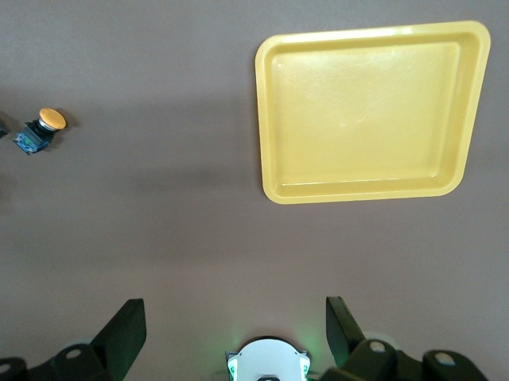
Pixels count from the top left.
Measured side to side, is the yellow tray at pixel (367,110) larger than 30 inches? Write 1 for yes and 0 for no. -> 0
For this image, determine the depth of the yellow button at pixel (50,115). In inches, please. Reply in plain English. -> It's roughly 18.8 inches from the lens.
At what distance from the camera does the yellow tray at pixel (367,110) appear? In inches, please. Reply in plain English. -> Its depth is about 19.4 inches.
